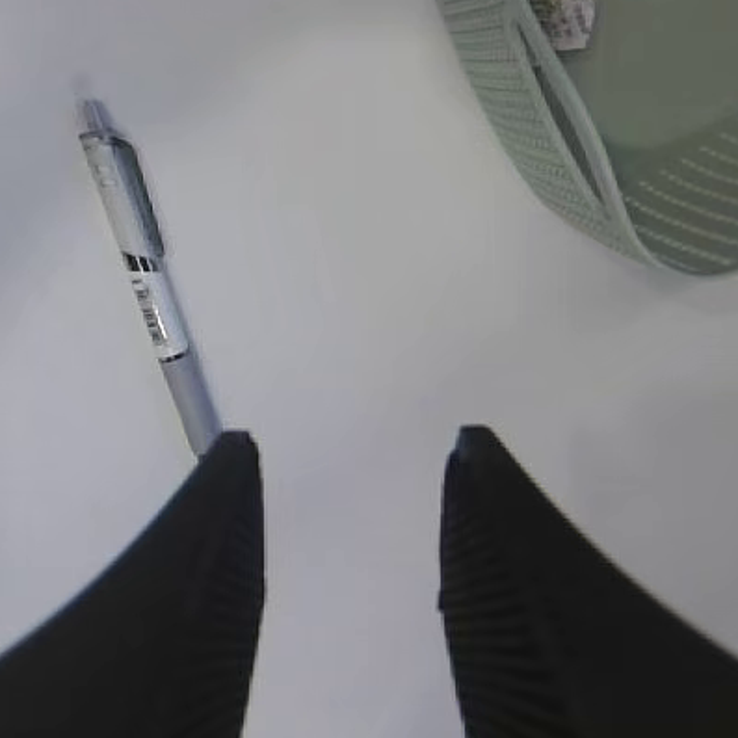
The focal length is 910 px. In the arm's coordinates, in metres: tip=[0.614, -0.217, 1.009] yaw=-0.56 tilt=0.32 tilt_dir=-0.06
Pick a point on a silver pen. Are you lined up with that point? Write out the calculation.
Silver pen: at (114, 160)
Spot straight below the gripper: (165, 174)
Error right in the picture: about -0.017 m
Error up in the picture: about 0.007 m
Picture right, in the arm's axes = (cos(yaw), sin(yaw)) = (cos(-0.56), sin(-0.56)) = (0.847, -0.531)
Picture up, in the arm's axes = (-sin(yaw), cos(yaw)) = (0.531, 0.847)
Move = error right * picture right + error up * picture up = -0.017 * (0.847, -0.531) + 0.007 * (0.531, 0.847) = (-0.011, 0.015) m
Target = tip + move = (0.614, -0.217) + (-0.011, 0.015) = (0.603, -0.202) m
Length of the move = sqrt((-0.011)^2 + 0.015^2) = 0.019 m
Lined up (within 0.02 m)? 0.019 < 0.02, so yes
